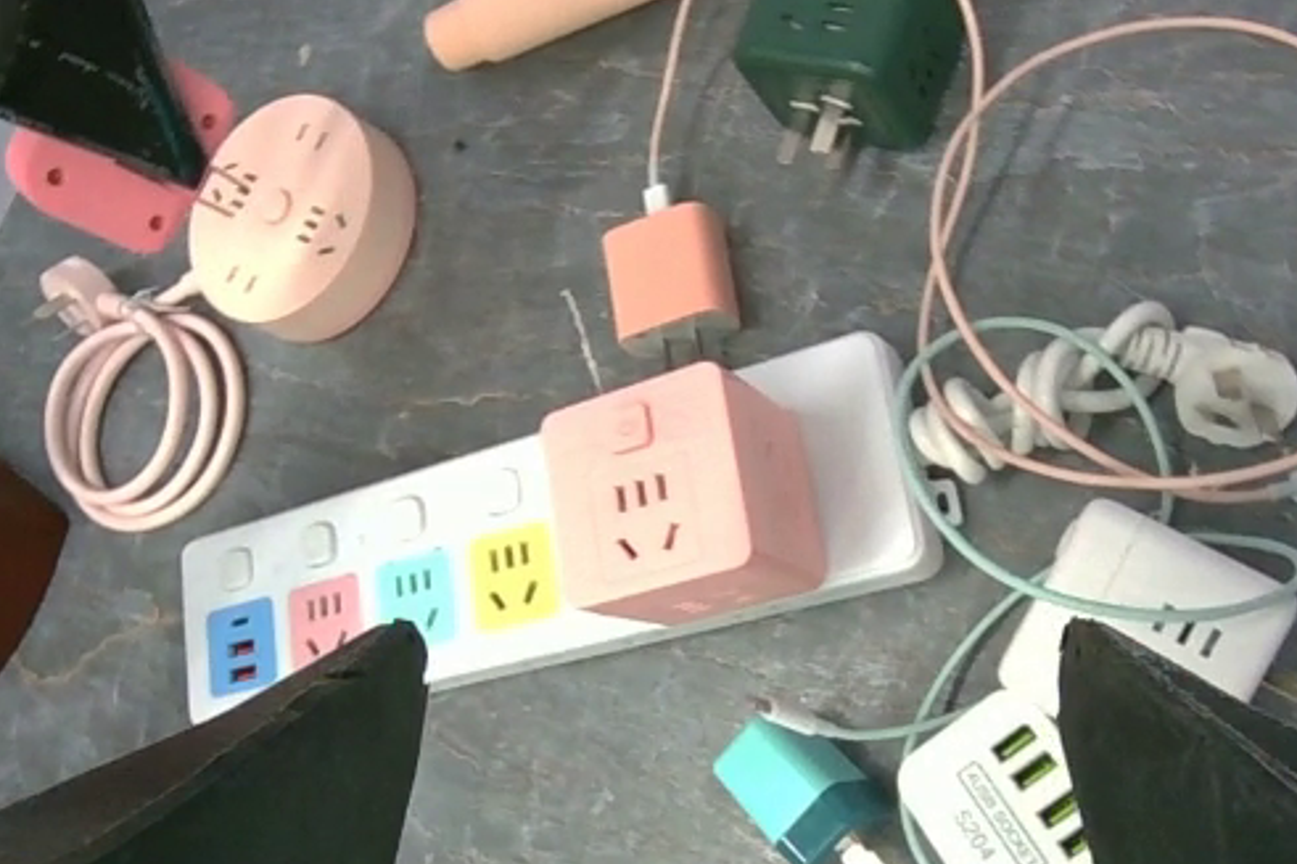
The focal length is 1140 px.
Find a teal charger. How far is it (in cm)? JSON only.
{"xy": [799, 791], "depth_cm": 33.4}
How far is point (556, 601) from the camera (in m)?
0.389
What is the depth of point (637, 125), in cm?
44.5
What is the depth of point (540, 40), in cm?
45.5
